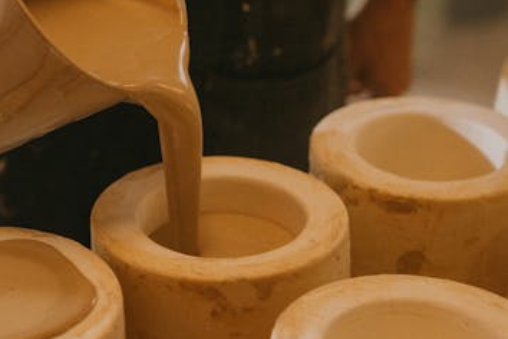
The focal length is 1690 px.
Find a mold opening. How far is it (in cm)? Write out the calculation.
Position in the image: (234, 217)
Edge pixels: (138, 217), (307, 217)
Size in pixels = 307 - 138 = 169 px
Actual size ~ 10.1 cm
Depth = focal length * actual size / size in pixels = 1690 * 10.1 / 169 = 101.0 cm
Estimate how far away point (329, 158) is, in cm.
101.0
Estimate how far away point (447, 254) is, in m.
0.98
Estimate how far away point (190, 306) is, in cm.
90.0
